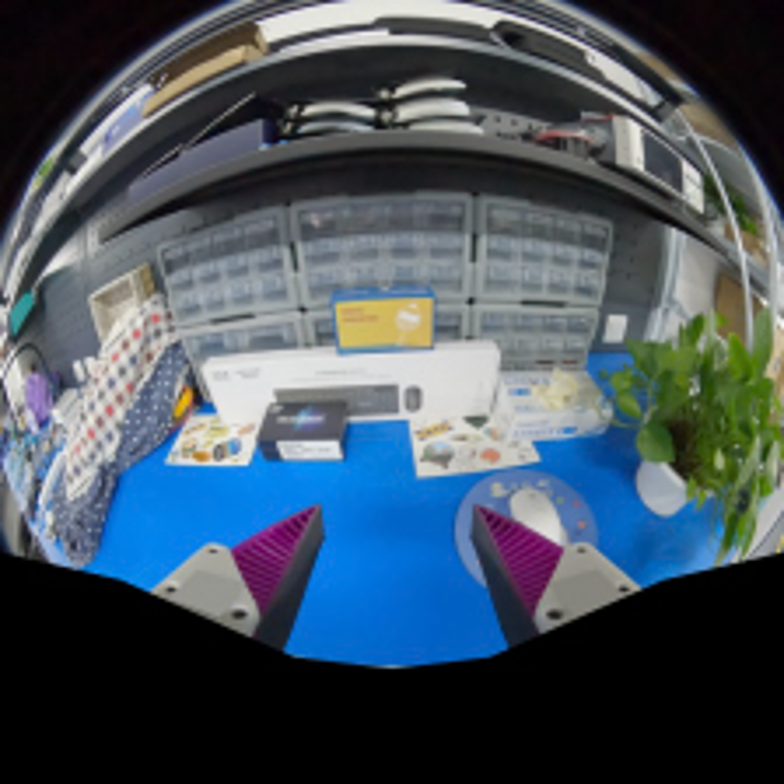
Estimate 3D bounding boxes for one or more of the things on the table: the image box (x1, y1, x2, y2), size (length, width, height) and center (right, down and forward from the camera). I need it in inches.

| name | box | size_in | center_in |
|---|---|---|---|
| small black box | [259, 402, 346, 462] | [5.5, 3.5, 2.1] | [-5.7, 2.8, 19.6] |

